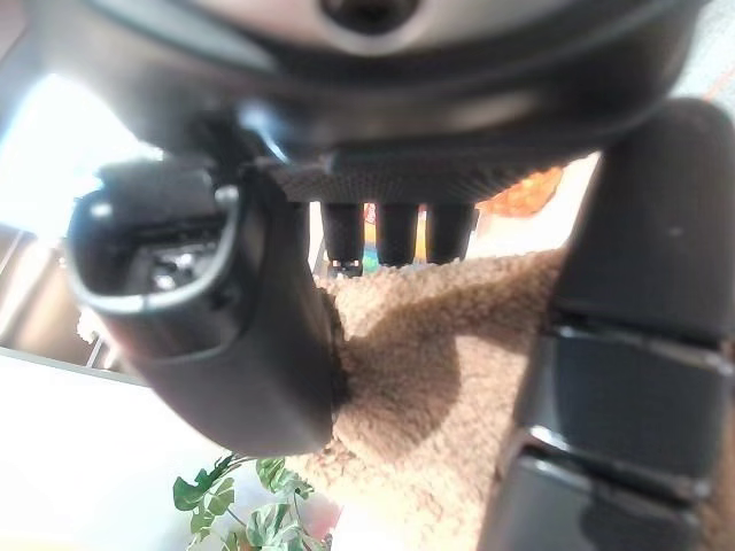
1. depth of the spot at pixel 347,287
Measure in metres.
0.100m
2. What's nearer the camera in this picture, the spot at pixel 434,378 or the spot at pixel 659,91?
The spot at pixel 659,91
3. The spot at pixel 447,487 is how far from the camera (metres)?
0.081m
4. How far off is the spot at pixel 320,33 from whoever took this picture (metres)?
0.040m
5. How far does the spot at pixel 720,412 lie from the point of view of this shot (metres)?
0.042m
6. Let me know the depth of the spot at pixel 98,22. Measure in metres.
0.038m
